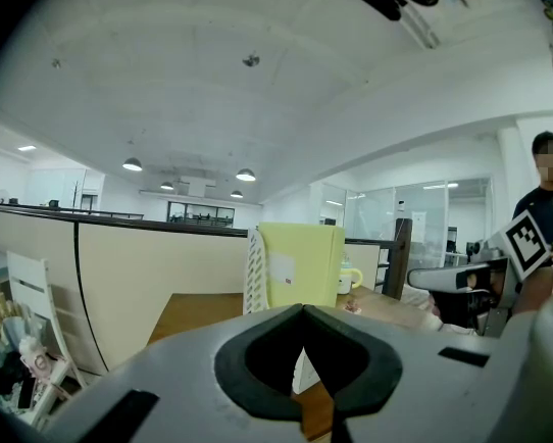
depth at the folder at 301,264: 26 cm
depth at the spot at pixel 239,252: 67 cm
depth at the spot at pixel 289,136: 371 cm
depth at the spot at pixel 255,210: 575 cm
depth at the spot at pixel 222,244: 65 cm
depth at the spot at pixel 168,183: 526 cm
